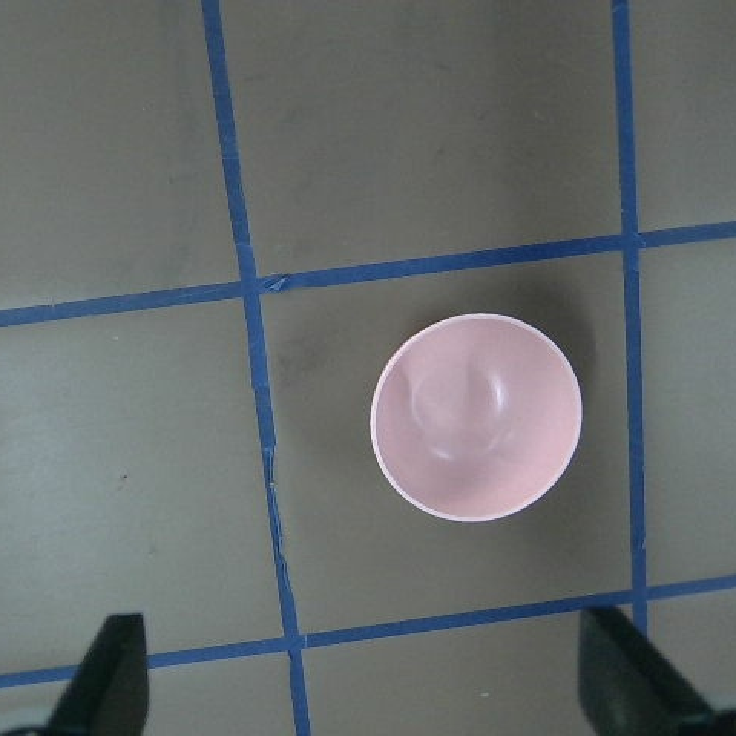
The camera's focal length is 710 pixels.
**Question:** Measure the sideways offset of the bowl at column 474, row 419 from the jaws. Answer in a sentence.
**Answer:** The TCP must translate sideways to align with the bowl, by 9.2 cm to the right.

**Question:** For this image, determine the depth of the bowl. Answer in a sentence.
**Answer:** From the lens, the bowl is about 44.9 cm away.

